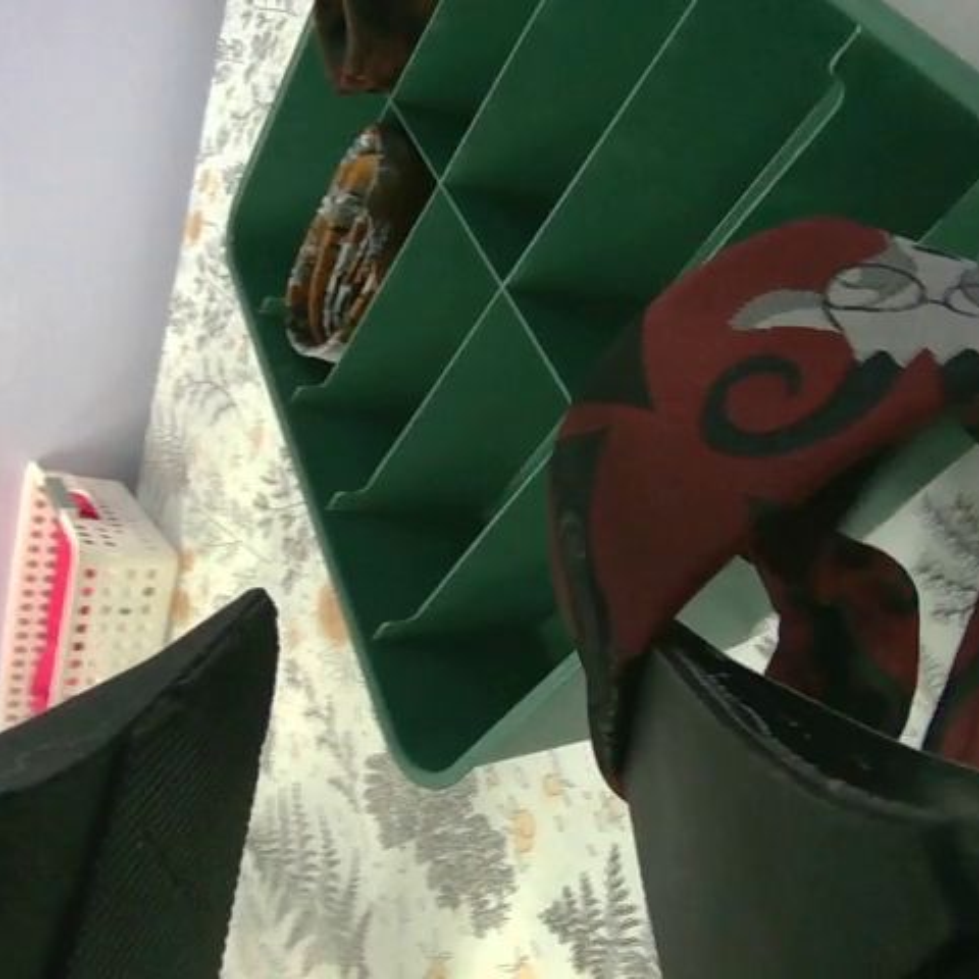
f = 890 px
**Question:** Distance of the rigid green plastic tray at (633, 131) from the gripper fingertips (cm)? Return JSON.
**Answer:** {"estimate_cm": 16.8}

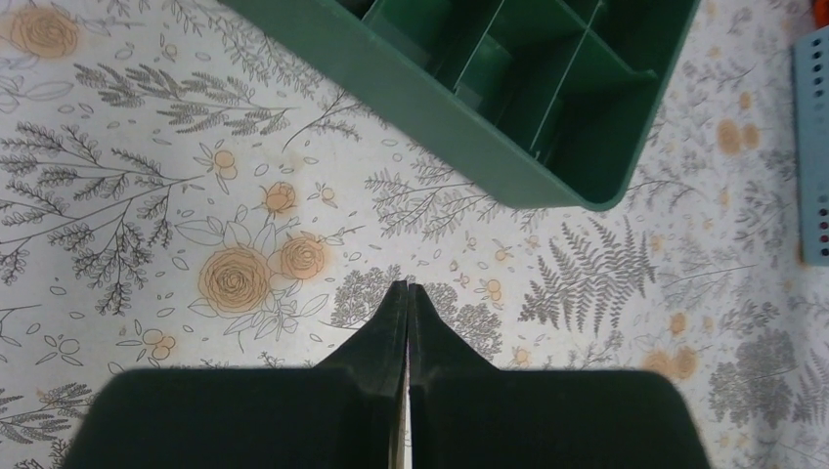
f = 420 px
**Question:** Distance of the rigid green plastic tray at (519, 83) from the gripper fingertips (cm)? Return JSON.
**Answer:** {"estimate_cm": 22.9}

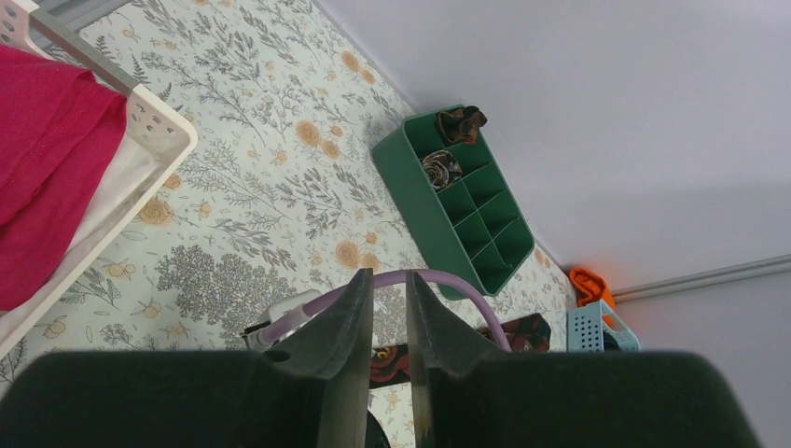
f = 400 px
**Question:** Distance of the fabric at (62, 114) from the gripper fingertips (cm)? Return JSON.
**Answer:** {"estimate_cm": 32.9}

